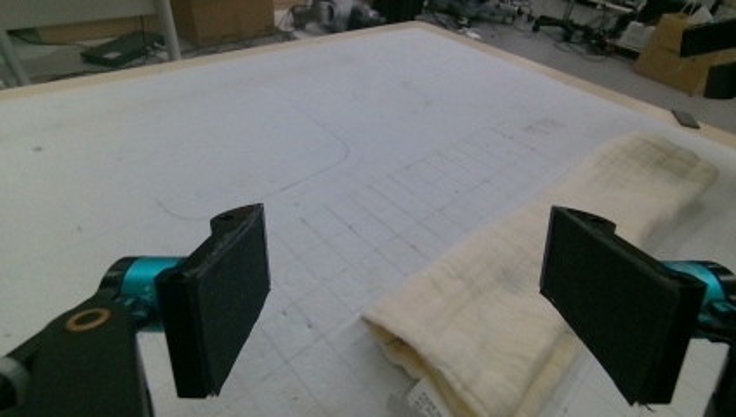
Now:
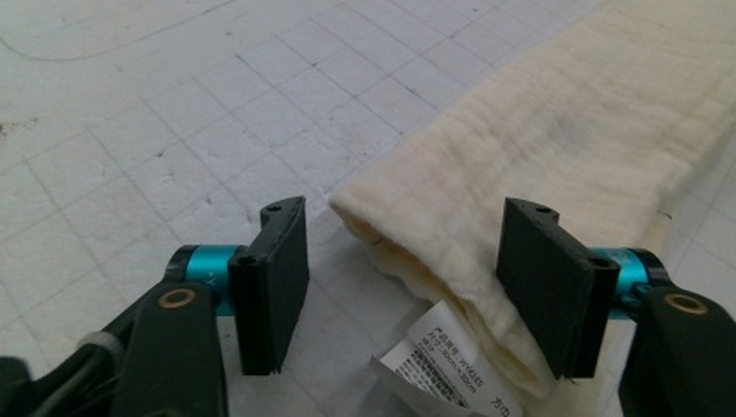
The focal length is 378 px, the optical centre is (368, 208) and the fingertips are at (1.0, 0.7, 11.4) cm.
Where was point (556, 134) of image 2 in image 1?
[501, 280]
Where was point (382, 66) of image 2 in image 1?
[394, 229]
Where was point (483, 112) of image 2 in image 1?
[454, 264]
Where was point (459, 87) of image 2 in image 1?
[443, 245]
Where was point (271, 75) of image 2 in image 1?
[323, 233]
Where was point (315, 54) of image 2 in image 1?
[351, 220]
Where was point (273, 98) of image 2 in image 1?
[324, 248]
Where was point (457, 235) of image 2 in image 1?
[434, 332]
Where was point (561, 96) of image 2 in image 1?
[505, 256]
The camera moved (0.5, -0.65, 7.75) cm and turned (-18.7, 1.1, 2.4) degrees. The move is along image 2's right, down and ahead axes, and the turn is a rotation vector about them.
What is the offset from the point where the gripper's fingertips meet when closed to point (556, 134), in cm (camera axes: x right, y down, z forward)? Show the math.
Match in image 1: (501, 280)
Lens distortion: small
Corrected for the turn = (501, 280) rotated by (18.7, -1.1, -2.4) degrees = (492, 150)
Shift in x = 492 − 556 = -64 px
Pixels from centre = 492 − 368 = 124 px
Depth = (focal length × move right − pixels from centre × move ahead) / shift = (378 × 0.5 − 124 × 7.75) / (-64) = (189 − 961) / (-64) = -772 / (-64) = 12.1 cm
Right of the camera = (x − centre x) × depth / focal length = (556 − 368) × 12.1 / 378 = 6.0 cm
Down from the camera = (y − centre y) × depth / focal length = (134 − 208) × 12.1 / 378 = -2.4 cm
Offset = (right, down, depth) − fingertips = (6.0, -2.4, 12.1) − (1.0, 0.7, 11.4) = (5.0, -3.1, 0.7) cm
Would the fingertips close on that exact spot? no
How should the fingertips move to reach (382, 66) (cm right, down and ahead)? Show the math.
Match in image 1: (394, 229)
Lens distortion: small
Corrected for the turn = (394, 229) rotated by (18.7, -1.1, -2.4) degrees = (386, 102)
Shift in y = 102 − 66 = 36 px
Pixels from centre = 102 − 208 = -106 px
Depth = (focal length × move down − pixels from centre × move ahead) / shift = (378 × (-0.65) − (-106) × 7.75) / 36 = (-245.7 − (-821.5)) / 36 = 575.8 / 36 = 16.0 cm
Right of the camera = (x − centre x) × depth / focal length = (382 − 368) × 16.0 / 378 = 0.6 cm
Down from the camera = (y − centre y) × depth / focal length = (66 − 208) × 16.0 / 378 = -6.0 cm
Offset = (right, down, depth) − fingertips = (0.6, -6.0, 16.0) − (1.0, 0.7, 11.4) = (-0.4, -6.7, 4.6) cm
Would the fingertips close on that exact spot? no
